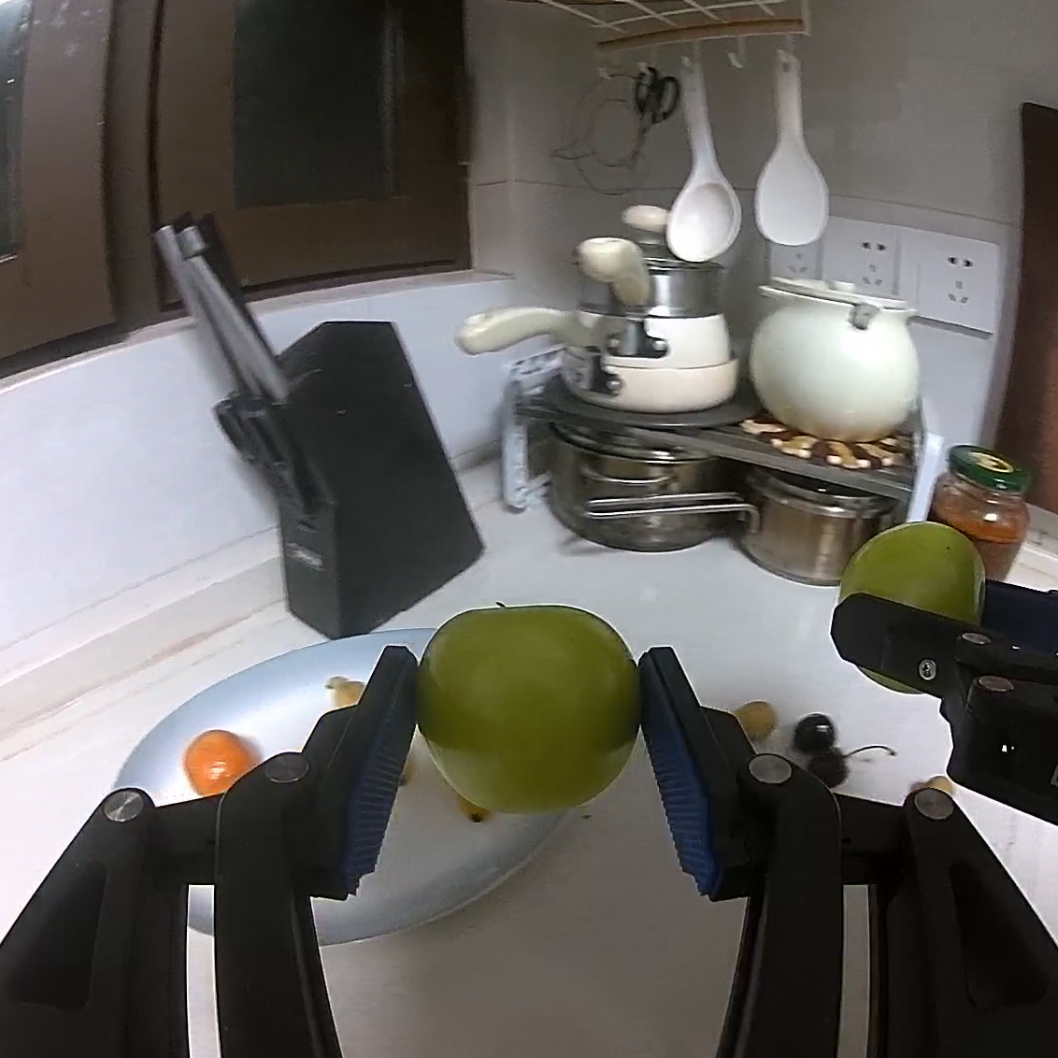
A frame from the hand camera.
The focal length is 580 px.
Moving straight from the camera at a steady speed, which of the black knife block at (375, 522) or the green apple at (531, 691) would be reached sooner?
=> The green apple.
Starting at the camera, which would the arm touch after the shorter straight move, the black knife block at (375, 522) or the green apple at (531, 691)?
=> The green apple.
